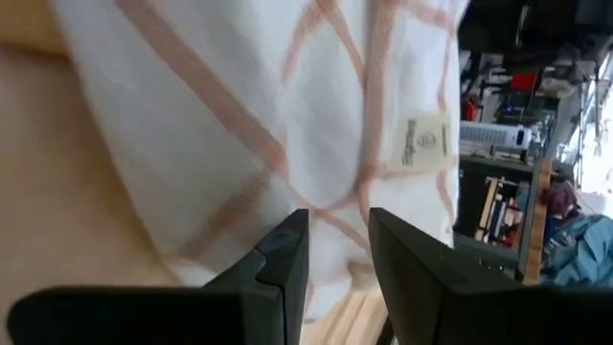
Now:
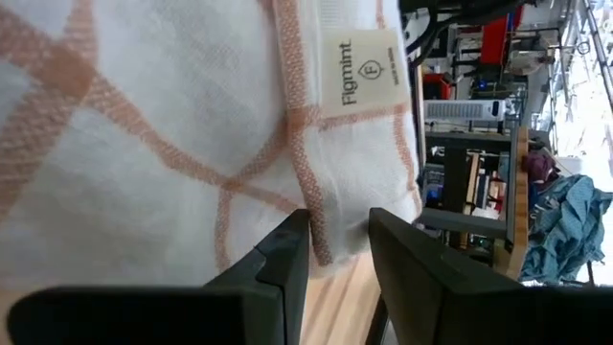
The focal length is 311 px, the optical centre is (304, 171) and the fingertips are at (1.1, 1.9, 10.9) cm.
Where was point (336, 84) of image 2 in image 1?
[400, 149]
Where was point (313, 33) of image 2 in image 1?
[392, 110]
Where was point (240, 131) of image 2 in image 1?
[337, 179]
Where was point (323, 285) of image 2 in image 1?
[342, 302]
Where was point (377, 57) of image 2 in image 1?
[433, 131]
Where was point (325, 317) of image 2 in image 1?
[342, 328]
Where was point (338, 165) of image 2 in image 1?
[393, 206]
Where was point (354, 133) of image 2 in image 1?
[408, 184]
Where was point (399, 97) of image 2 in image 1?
[446, 162]
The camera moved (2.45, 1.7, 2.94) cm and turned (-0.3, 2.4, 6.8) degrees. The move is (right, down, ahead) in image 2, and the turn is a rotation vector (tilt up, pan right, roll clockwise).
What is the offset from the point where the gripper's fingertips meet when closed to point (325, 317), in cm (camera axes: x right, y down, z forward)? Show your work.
Same point in image 1: (342, 328)
Lens distortion: small
Corrected for the turn = (342, 328) rotated by (0.3, -2.4, -6.8) degrees = (347, 320)
Disparity in x = 347 - 325 = 22 px
Pixels from centre = 347 - 304 = 43 px
Depth = (focal length * move right - pixels from centre * move ahead) / disparity = (311 * 2.45 - 43 * 2.94) / 22 = (761.95 - 126.42) / 22 = 635.53 / 22 = 28.9 cm
Right of the camera = (x - centre x) * depth / focal length = (325 - 304) * 28.9 / 311 = 2.0 cm
Down from the camera = (y - centre y) * depth / focal length = (317 - 171) * 28.9 / 311 = 13.6 cm
Offset = (right, down, depth) - fingertips = (2.0, 13.6, 28.9) - (1.1, 1.9, 10.9) = (0.9, 11.7, 18.0) cm
If I closed now, would that point be between the fingertips? no
